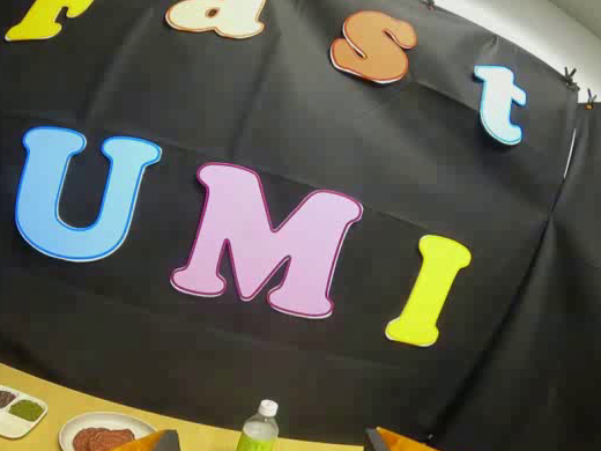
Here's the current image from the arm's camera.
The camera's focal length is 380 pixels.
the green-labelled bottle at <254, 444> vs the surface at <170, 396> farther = surface at <170, 396>
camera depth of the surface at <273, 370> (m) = 0.79
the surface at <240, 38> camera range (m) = 0.77
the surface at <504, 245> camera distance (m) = 0.88
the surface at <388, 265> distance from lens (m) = 0.83
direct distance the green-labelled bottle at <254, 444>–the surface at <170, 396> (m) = 0.33
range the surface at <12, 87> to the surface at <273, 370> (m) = 1.03
